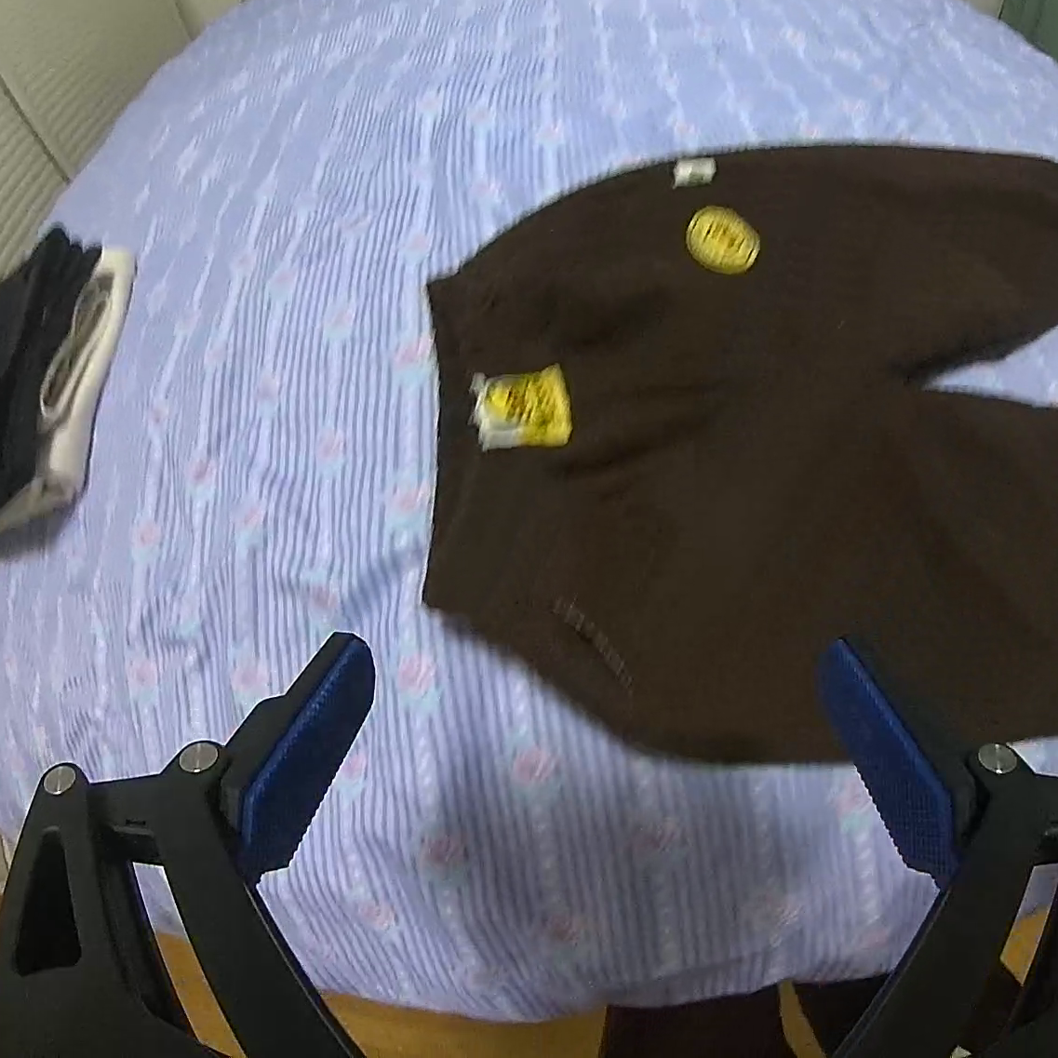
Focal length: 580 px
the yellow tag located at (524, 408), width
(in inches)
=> The real-world width of the yellow tag located at (524, 408) is close to 1.7 in.
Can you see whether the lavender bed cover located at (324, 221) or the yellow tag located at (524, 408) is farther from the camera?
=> Between the lavender bed cover located at (324, 221) and the yellow tag located at (524, 408), the one lying at greater depth is the lavender bed cover.
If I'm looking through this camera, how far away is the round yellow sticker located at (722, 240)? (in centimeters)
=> The range from the camera to the round yellow sticker located at (722, 240) is 30.1 cm.
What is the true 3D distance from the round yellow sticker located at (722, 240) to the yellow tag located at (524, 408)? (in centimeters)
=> The straight-line distance between the round yellow sticker located at (722, 240) and the yellow tag located at (524, 408) is 15.7 cm.
